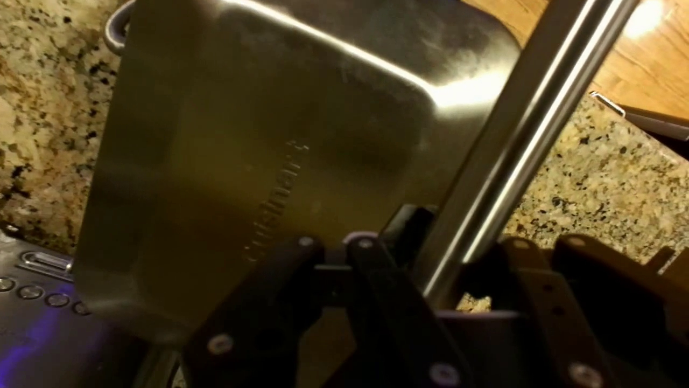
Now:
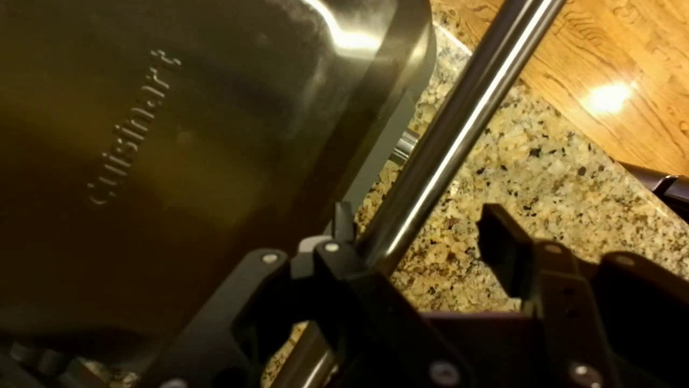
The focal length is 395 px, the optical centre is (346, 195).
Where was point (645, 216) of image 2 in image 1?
[677, 178]
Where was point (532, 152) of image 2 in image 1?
[581, 141]
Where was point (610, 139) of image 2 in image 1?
[645, 78]
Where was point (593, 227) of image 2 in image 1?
[634, 192]
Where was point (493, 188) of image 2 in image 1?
[551, 172]
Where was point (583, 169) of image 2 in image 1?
[624, 148]
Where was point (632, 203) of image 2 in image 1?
[666, 170]
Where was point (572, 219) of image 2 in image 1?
[616, 188]
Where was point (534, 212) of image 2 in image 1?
[585, 186]
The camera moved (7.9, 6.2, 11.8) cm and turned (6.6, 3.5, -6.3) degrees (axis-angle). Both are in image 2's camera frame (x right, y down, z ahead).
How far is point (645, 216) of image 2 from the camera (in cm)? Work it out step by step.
In image 1: (677, 178)
Lens distortion: small
With the camera's turn undone = (677, 178) rotated by (-6.6, -3.5, 6.3) degrees = (637, 257)
Parallax in y = 257 − 216 = 41 px
Pixels from centre = 257 − 195 = 62 px
Depth = (focal length × move down − pixels from centre × move ahead) / parallax = (395 × 6.2 − 62 × 11.8) / 41 = (2449 − 731.6) / 41 = 1717.4 / 41 = 41.9 cm
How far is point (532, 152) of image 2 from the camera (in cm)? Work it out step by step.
In image 1: (581, 141)
Lens distortion: small
With the camera's turn undone = (581, 141) rotated by (-6.6, -3.5, 6.3) degrees = (550, 212)
Parallax in y = 212 − 152 = 60 px
Pixels from centre = 212 − 195 = 17 px
Depth = (focal length × move down − pixels from centre × move ahead) / parallax = (395 × 6.2 − 17 × 11.8) / 60 = (2449 − 200.6) / 60 = 2248.4 / 60 = 37.5 cm
